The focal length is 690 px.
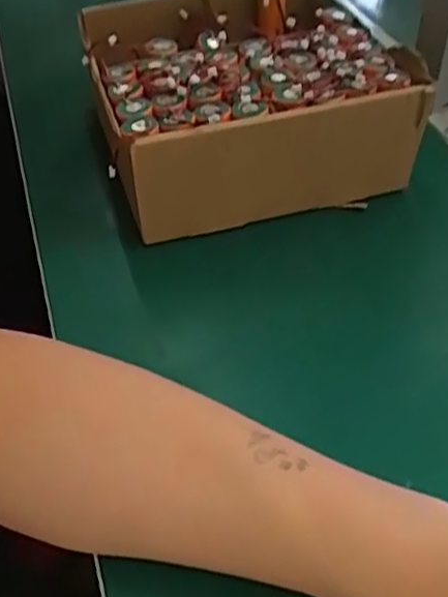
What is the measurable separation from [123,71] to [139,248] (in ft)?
0.345

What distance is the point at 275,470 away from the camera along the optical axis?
0.256m

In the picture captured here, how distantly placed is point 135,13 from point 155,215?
0.582ft

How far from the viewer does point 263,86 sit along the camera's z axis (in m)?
0.408

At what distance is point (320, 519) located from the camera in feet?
0.812

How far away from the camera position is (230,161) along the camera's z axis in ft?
1.298

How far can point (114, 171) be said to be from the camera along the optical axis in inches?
15.11

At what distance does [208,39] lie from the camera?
0.442m

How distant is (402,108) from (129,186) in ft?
0.540

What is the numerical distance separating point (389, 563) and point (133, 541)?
0.101m

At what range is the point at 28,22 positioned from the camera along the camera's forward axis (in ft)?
2.226

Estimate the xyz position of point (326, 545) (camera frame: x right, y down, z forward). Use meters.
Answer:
(0.037, 0.090, 0.247)

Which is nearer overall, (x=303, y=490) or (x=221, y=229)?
(x=303, y=490)

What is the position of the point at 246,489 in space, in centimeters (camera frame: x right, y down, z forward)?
(0.9, 7.2, 25.4)

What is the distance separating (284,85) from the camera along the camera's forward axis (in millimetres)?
410

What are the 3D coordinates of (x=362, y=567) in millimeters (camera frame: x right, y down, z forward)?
(50, 96, 241)

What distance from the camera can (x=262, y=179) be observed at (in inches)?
16.34

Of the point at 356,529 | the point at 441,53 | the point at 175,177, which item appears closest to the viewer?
the point at 356,529

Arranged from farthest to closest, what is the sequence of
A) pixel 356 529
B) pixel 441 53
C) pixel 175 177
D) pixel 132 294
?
pixel 441 53, pixel 132 294, pixel 175 177, pixel 356 529

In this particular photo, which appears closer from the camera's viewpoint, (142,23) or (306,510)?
(306,510)

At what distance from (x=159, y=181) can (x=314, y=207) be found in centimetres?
10.8

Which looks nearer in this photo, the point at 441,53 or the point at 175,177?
the point at 175,177

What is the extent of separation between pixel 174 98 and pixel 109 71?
49 millimetres
